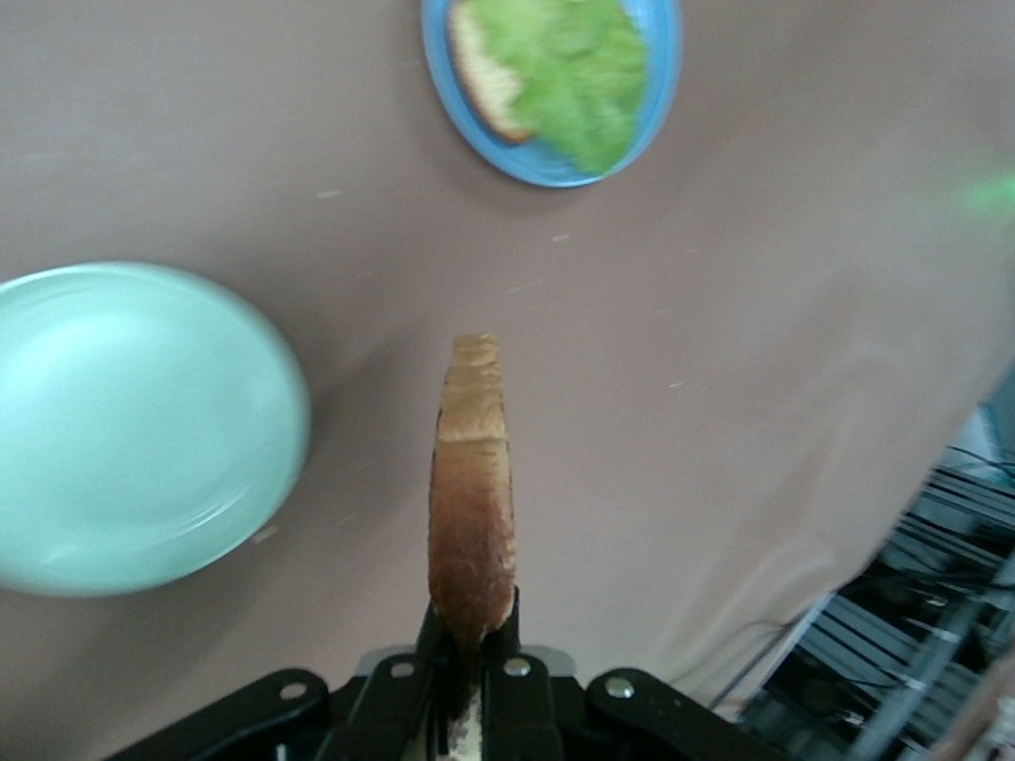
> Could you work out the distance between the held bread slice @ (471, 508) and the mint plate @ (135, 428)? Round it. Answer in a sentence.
The vector from the held bread slice @ (471, 508) to the mint plate @ (135, 428) has a length of 13 in.
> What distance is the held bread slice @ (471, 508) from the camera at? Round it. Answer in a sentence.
From the lens, the held bread slice @ (471, 508) is about 5 in away.
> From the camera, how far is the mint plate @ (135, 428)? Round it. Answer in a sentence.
The camera is separated from the mint plate @ (135, 428) by 15 in.
